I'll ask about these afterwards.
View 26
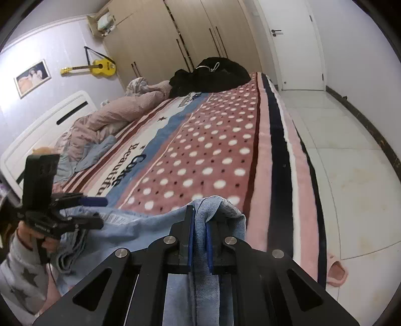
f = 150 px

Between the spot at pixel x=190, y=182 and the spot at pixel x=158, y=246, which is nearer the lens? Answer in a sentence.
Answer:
The spot at pixel x=158, y=246 is nearer the lens.
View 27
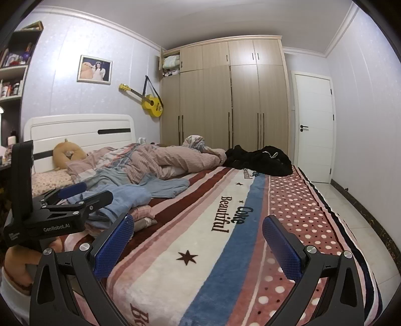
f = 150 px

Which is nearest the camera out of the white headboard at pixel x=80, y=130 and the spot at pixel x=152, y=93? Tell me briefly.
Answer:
Looks like the white headboard at pixel x=80, y=130.
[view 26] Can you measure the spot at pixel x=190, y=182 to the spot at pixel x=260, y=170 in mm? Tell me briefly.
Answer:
About 124 mm, straight-line.
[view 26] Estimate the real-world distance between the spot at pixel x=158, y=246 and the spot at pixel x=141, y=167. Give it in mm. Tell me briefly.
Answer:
Looks like 365 mm.
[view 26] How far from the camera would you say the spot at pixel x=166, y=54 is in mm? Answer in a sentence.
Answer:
The camera is 1594 mm from the spot at pixel x=166, y=54.
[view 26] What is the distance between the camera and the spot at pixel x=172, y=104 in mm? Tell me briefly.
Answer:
Somewhere near 869 mm.
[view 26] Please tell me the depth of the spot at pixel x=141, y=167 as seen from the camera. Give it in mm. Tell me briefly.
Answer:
410 mm, roughly.
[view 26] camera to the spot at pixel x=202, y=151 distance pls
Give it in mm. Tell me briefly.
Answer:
Roughly 352 mm from the viewpoint.
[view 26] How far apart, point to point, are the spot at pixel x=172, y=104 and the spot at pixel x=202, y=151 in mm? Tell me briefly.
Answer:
Approximately 650 mm.
